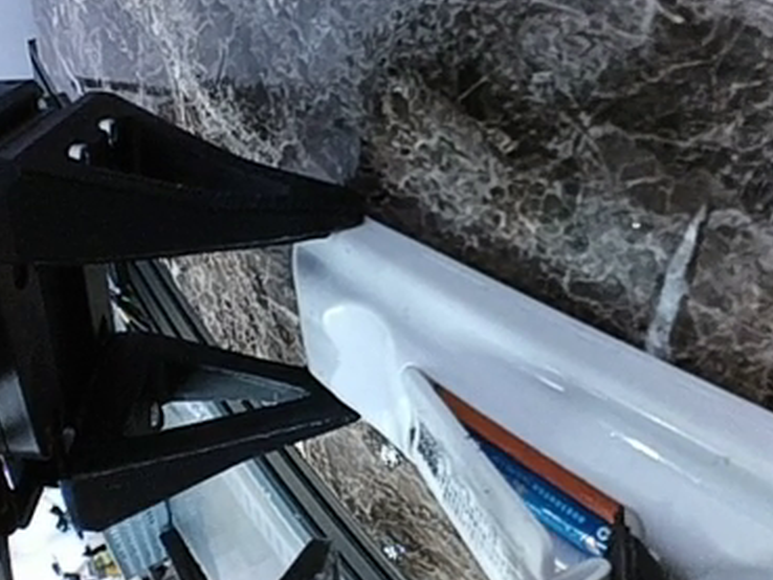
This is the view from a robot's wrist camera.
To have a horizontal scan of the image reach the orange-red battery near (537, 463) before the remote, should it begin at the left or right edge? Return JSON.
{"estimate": "left"}

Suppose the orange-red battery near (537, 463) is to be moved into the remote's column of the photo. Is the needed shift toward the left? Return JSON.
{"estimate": "no"}

